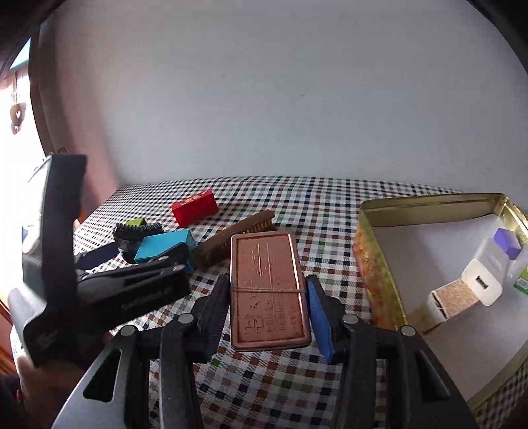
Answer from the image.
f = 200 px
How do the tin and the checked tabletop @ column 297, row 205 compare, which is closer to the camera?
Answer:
The tin.
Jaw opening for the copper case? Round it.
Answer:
0.04 metres.
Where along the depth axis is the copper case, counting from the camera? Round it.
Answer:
0.11 metres.
